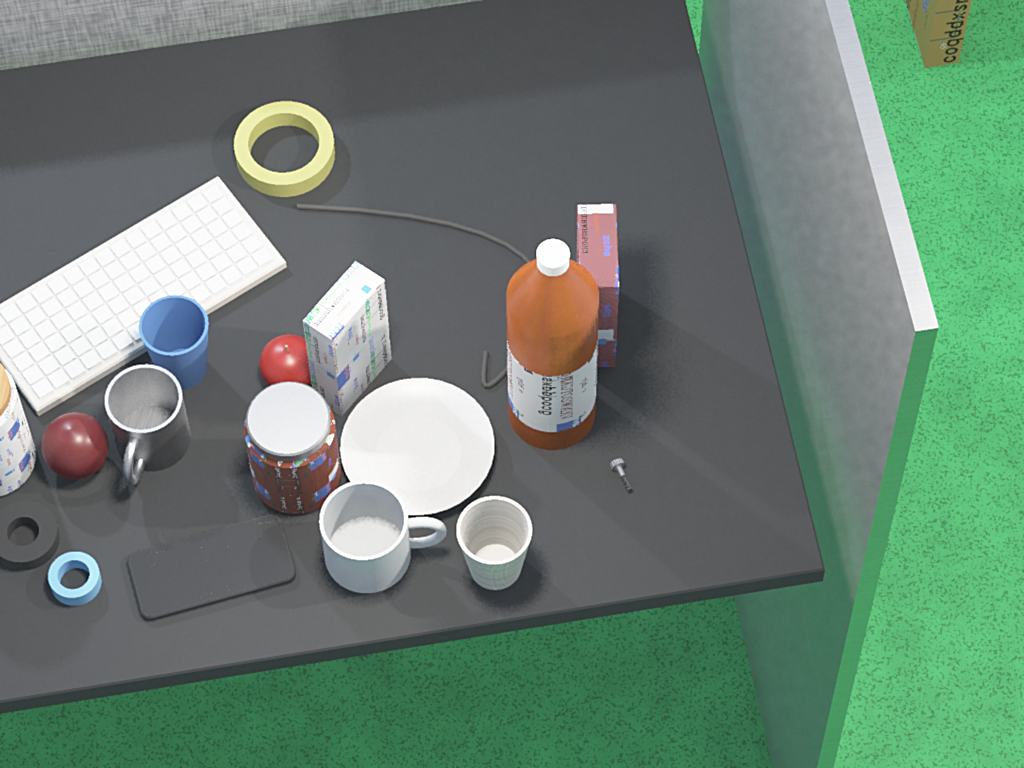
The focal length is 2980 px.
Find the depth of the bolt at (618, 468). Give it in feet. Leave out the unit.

9.8

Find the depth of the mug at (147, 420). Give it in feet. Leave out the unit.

9.9

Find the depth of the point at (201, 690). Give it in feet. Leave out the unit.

12.5

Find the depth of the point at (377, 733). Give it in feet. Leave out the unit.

12.4

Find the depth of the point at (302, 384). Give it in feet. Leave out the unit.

9.5

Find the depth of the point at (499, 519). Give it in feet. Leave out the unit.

9.5

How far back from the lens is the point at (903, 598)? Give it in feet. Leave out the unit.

12.6

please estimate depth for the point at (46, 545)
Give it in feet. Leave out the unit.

9.6

